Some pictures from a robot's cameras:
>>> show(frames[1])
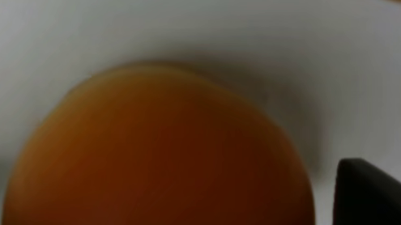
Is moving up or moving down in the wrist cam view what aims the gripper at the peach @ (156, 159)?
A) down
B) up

B

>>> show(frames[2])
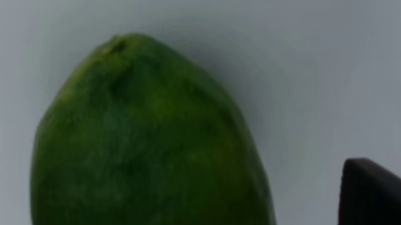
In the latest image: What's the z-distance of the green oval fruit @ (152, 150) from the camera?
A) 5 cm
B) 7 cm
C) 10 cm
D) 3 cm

C

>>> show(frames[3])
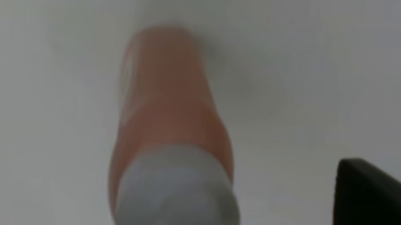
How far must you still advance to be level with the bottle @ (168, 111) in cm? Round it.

1 cm

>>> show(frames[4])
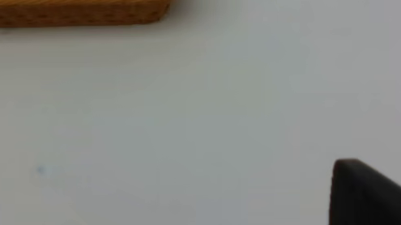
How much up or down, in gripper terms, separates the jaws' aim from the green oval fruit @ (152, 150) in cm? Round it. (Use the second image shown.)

2 cm up

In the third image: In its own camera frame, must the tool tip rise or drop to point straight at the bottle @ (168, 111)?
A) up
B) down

A

